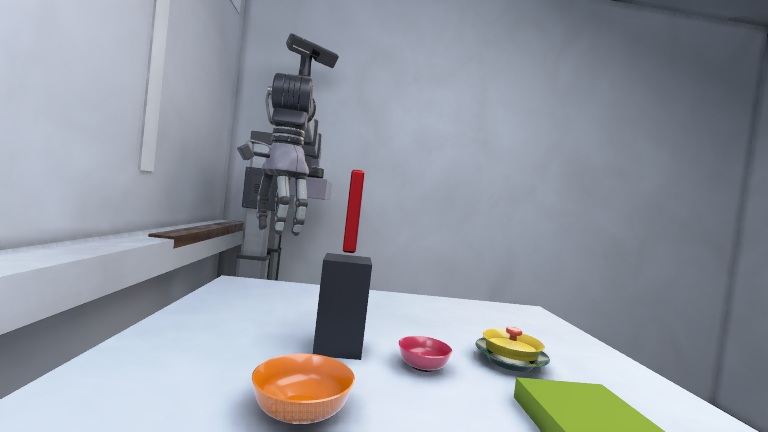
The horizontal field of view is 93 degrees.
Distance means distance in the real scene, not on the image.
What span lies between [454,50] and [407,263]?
1.274 metres

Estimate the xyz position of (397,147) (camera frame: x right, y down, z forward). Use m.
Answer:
(0.079, -0.398, 2.144)

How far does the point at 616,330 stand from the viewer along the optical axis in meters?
2.296

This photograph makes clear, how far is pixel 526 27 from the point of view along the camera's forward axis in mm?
2174

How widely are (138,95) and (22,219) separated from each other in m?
0.539

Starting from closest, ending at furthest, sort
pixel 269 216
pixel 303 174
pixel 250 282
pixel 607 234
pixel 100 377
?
pixel 100 377
pixel 303 174
pixel 250 282
pixel 269 216
pixel 607 234

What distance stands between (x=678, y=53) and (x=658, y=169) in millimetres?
715

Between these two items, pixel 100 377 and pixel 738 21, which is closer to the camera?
pixel 100 377

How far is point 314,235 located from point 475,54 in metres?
1.413

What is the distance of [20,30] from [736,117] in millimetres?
3336

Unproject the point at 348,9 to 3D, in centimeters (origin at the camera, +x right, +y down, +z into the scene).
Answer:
(-20.1, -117.1, 209.0)

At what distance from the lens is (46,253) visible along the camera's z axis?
797 millimetres

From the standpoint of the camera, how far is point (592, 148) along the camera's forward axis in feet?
7.334

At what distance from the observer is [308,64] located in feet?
6.031

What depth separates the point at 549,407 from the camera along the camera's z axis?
519 millimetres

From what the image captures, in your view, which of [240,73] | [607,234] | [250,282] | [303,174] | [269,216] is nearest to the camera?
[303,174]

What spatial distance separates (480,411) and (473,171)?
1768 mm

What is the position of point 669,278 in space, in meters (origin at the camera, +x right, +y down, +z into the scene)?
(1.788, 0.391, 2.309)

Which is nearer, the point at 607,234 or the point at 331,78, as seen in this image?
the point at 331,78

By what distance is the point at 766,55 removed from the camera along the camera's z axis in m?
2.284

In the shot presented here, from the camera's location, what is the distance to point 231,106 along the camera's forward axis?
2.020m

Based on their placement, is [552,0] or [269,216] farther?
[552,0]

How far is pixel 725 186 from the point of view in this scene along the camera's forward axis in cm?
231.3
